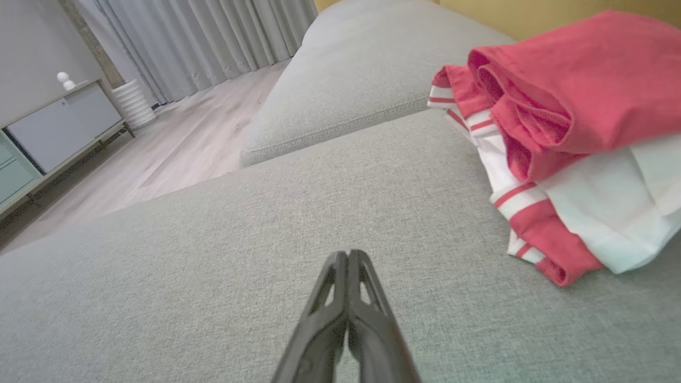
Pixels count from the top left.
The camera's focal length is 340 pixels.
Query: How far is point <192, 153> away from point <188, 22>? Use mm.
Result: 2190
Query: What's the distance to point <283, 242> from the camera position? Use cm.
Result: 24.7
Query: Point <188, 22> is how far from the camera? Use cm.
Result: 348.5
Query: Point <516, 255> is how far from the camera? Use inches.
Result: 6.9
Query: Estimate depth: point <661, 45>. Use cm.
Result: 19.6
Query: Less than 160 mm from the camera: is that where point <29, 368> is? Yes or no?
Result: No.
